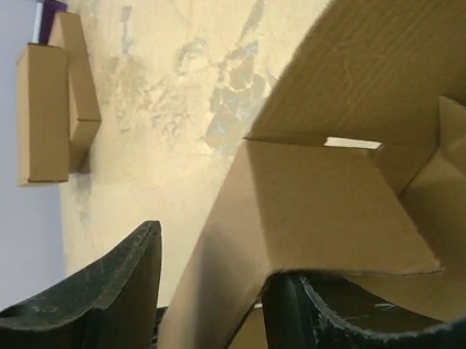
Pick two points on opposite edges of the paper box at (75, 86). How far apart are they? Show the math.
Actual size: about 21.4 cm
Endpoints: (64, 12), (86, 153)
Apparent size = sqrt((86 - 64)^2 + (153 - 12)^2) = 143 px
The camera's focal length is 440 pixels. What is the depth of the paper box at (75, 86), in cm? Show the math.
Depth = focal length * actual size / apparent size = 440 * 21.4 / 143 = 65.8 cm
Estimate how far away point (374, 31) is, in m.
0.12
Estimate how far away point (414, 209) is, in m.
0.19
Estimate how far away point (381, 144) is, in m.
0.16
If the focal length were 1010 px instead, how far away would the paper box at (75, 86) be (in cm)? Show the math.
Depth = focal length * actual size / apparent size = 1010 * 21.4 / 143 = 151.1 cm
